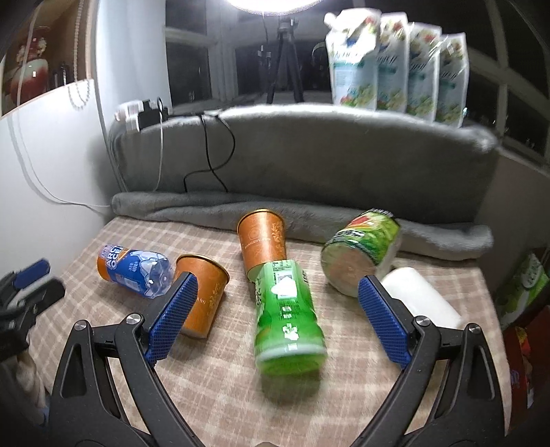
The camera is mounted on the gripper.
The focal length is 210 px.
The spot at pixel column 138, row 112 or the spot at pixel column 436, row 336, which one's closer? Use a full sentence.
=> It looks like the spot at pixel column 436, row 336 is nearer.
Check whether the spot at pixel column 253, row 57 lies at a greater depth than the spot at pixel column 219, row 195. Yes or no?
=> yes
Work out how far the spot at pixel column 369, row 270 is from the camera's viewpoint. Tell me briefly.
=> Its depth is about 20.4 cm.
Measure the straight-line distance from the spot at pixel column 271, row 239 to the spot at pixel column 433, row 149. Tell me briefly.
=> Estimated: 27.6 cm.
Tell me the distance between the camera and the spot at pixel column 433, row 149. Tell me briefly.
=> 24.2 cm, roughly.
